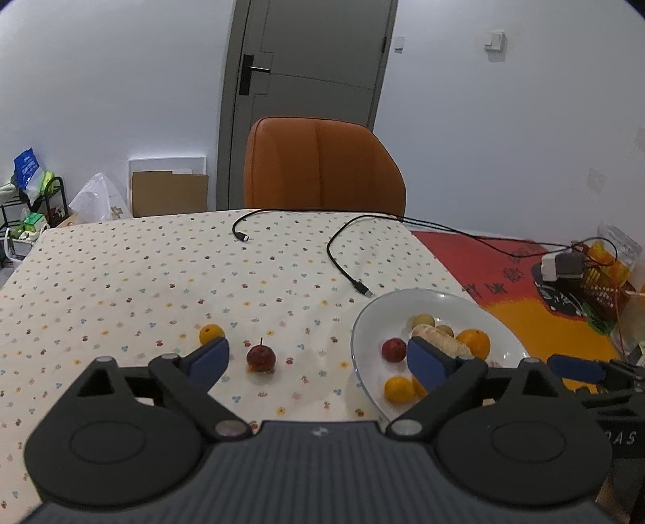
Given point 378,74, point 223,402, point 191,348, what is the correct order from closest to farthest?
point 223,402 → point 191,348 → point 378,74

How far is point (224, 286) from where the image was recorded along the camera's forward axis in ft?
1.134

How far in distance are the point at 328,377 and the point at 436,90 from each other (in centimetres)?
133.2

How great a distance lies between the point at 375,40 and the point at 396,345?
5.808ft

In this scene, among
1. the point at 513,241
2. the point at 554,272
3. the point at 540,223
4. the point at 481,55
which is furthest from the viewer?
the point at 481,55

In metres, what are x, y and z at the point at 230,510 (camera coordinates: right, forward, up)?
(-0.015, 0.035, -0.039)

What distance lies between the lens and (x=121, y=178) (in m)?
1.381

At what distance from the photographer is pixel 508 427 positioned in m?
0.052

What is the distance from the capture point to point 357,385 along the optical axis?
0.261 m

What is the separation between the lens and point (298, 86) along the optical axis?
1.413 meters

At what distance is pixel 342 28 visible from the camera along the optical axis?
4.124 feet

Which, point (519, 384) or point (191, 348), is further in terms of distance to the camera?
point (191, 348)

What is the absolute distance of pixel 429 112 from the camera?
1.178 m

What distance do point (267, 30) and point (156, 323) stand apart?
158.7 cm

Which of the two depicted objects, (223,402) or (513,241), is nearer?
(223,402)

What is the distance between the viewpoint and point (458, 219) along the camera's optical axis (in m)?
1.100

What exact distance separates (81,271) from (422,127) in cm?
140.6

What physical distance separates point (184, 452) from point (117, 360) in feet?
0.822

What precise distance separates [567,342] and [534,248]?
1.232ft

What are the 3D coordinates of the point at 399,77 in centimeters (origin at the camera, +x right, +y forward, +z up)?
(43.2, 134.4, 104.5)

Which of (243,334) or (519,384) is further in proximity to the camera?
(243,334)

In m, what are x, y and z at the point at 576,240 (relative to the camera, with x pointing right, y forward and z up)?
(0.649, 0.547, 0.073)

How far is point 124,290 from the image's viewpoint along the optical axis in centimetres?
30.6
